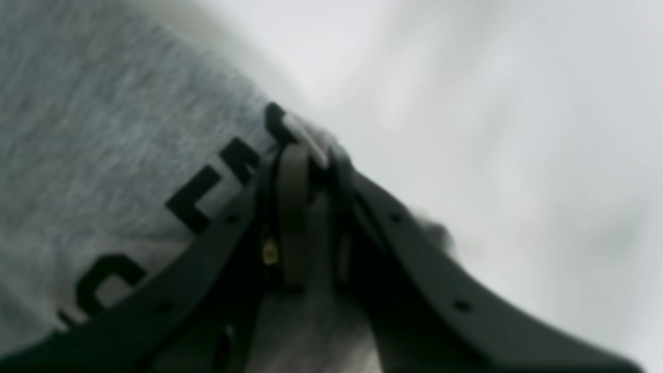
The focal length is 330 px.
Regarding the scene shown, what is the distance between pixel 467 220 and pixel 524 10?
87mm

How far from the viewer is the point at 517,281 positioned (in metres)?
0.134

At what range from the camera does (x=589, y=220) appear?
0.440ft

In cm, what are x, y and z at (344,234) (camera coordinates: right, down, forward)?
(0.4, 1.3, 9.2)

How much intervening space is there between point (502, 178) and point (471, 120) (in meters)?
0.026

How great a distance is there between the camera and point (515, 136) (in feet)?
0.445

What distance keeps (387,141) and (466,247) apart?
0.053m

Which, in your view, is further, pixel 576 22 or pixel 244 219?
pixel 576 22

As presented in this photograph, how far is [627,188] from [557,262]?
0.129 feet

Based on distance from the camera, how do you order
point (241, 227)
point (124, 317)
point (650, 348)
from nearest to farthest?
1. point (124, 317)
2. point (241, 227)
3. point (650, 348)

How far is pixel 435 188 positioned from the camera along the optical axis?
13.6 centimetres

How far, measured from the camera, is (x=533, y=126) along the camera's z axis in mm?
135

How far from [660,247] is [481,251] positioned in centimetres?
6.8

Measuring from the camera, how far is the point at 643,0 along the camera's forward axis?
0.135 meters

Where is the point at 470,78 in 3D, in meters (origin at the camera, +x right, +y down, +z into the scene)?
(0.055, -0.043, 0.136)

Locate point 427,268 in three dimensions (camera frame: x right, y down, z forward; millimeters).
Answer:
(19, 16, 67)

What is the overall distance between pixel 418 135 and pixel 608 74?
77 mm

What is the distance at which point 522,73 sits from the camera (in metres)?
0.136

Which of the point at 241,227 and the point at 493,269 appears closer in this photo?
the point at 241,227

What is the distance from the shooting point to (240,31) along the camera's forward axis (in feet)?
0.456

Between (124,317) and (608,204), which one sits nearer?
(124,317)

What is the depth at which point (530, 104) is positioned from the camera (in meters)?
0.136

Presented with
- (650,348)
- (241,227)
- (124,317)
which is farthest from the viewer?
(650,348)
